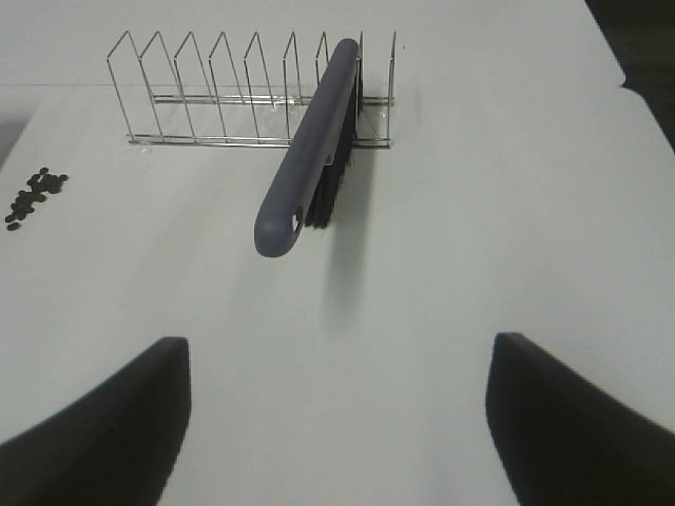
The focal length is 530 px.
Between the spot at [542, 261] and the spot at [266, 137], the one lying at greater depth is the spot at [266, 137].
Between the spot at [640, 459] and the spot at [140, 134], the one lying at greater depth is the spot at [140, 134].
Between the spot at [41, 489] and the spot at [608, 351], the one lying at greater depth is the spot at [608, 351].
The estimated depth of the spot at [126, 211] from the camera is 0.534m.
